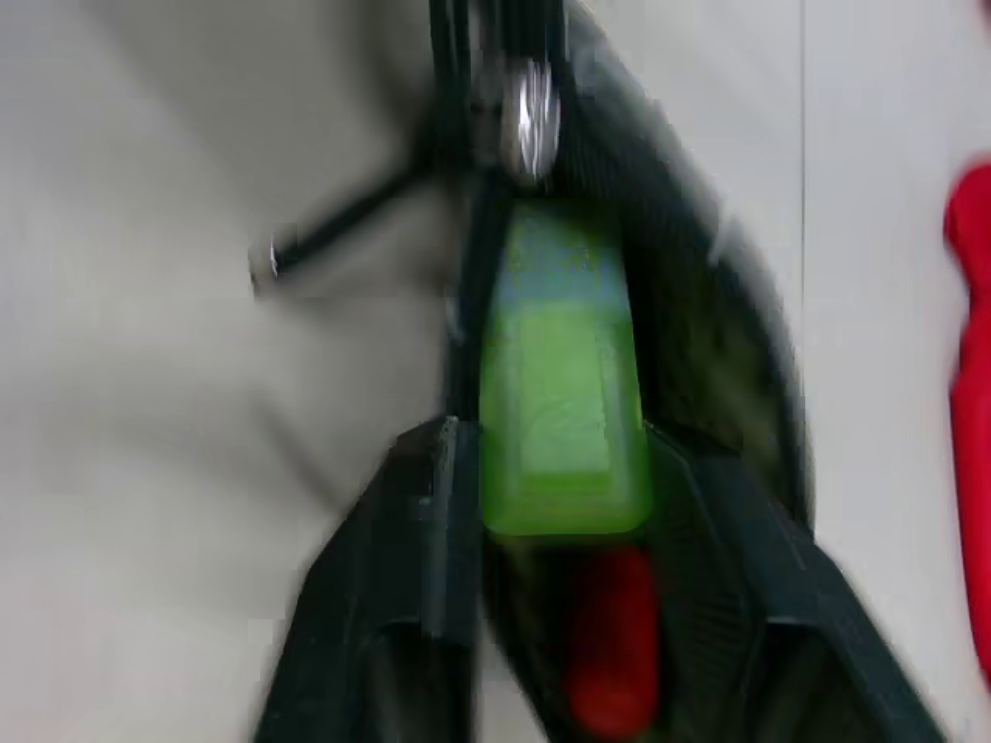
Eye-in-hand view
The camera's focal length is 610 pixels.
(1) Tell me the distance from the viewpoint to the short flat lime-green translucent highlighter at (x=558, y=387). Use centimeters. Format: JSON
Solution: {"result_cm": 9.1}
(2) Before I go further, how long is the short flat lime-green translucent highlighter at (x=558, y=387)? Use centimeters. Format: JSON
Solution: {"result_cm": 5.4}
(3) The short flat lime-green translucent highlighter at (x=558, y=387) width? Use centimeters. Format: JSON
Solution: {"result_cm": 2.4}
